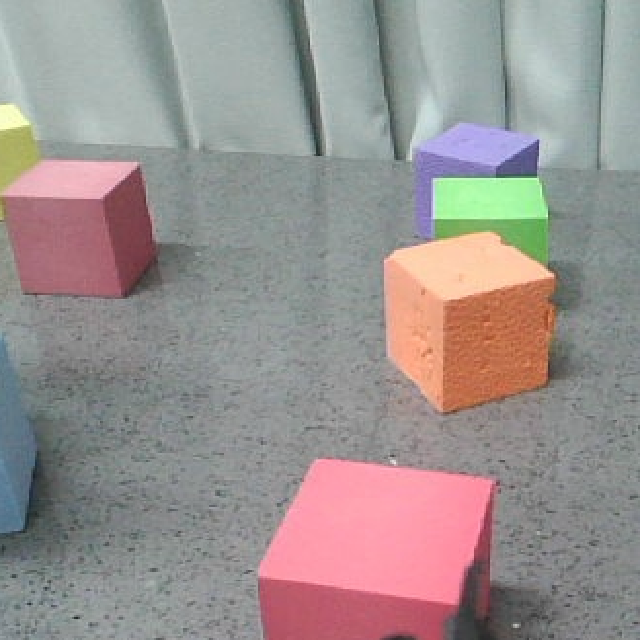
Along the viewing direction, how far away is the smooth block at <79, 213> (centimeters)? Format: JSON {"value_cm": 53.8}
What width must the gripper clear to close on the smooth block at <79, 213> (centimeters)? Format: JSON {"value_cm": 8.2}
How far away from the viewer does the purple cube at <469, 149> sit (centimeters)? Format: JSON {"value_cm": 59.9}
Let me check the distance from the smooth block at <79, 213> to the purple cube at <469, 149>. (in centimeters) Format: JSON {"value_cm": 23.5}
